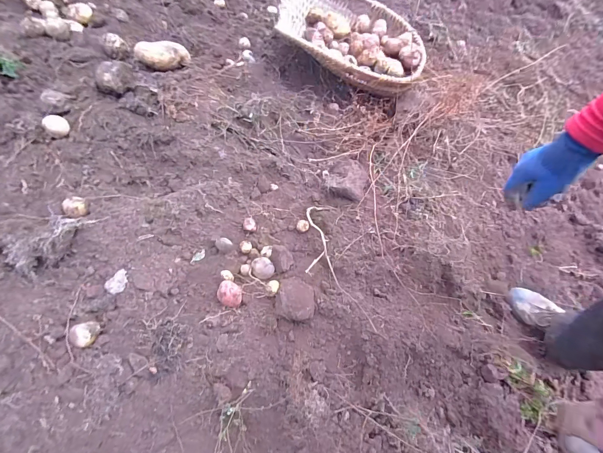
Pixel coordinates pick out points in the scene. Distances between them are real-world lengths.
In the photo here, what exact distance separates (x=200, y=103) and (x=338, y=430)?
903 millimetres

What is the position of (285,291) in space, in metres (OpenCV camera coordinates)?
(-0.037, 0.153, 0.731)

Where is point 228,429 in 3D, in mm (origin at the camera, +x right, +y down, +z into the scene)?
(-137, 382, 586)

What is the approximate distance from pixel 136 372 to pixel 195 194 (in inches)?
16.59

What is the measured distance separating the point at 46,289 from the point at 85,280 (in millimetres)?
72

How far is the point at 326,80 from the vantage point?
120.5 cm

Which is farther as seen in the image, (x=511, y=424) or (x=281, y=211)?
(x=281, y=211)

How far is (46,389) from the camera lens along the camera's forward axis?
584mm

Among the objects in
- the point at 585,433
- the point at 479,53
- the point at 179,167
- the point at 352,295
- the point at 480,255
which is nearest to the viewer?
the point at 585,433

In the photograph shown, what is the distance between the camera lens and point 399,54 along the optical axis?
123.5 centimetres

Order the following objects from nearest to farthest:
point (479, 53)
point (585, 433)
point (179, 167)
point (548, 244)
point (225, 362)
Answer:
point (585, 433)
point (225, 362)
point (179, 167)
point (548, 244)
point (479, 53)

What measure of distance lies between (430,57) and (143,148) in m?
1.613

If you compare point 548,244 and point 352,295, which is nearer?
point 352,295

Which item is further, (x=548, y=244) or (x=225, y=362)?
(x=548, y=244)

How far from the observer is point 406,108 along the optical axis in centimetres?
116.0

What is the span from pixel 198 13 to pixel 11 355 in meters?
1.223

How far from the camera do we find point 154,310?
68.7cm

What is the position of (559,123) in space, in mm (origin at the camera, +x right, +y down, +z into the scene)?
(1206, -478, 1446)

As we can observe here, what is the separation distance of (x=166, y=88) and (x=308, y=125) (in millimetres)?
457

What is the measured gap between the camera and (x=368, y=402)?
679 mm

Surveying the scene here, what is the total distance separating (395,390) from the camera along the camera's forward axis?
724mm

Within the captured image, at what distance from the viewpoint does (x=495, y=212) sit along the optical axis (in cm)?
105.3

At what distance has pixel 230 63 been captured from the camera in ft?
3.596
